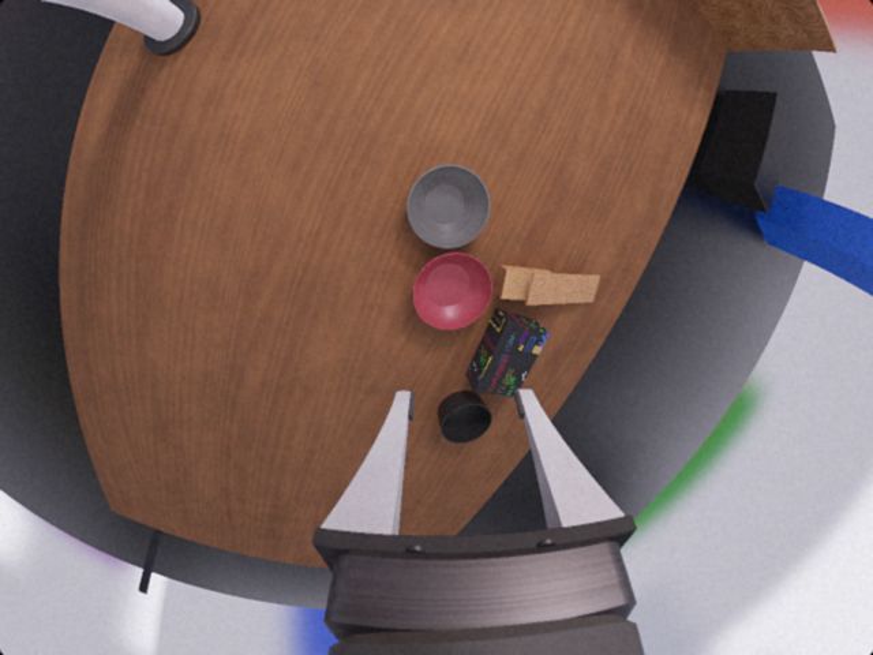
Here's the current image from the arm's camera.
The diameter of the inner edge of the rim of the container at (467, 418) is 0.09 m.
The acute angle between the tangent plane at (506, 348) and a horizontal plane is 0 degrees.
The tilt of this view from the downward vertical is 30 degrees.
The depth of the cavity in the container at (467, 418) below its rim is 0.04 m.
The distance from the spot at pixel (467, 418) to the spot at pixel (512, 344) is 0.20 m.
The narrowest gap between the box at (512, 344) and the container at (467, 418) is 0.03 m.
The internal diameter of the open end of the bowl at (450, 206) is 0.11 m.
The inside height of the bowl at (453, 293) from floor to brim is 0.03 m.
